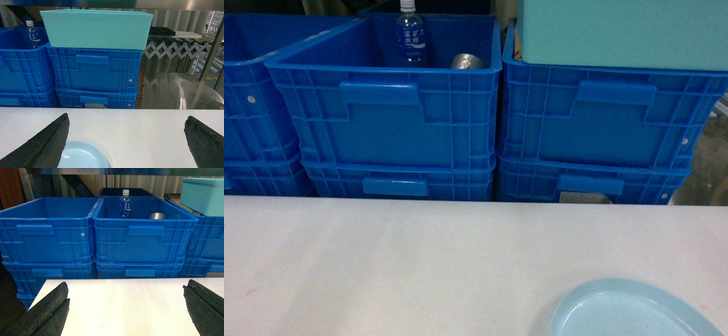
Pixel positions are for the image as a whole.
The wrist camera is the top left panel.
What is the separation between the fingertips and the blue tray seen at x=82, y=157 (centimetres)? Round it. Spell it out. Answer: Thirty centimetres
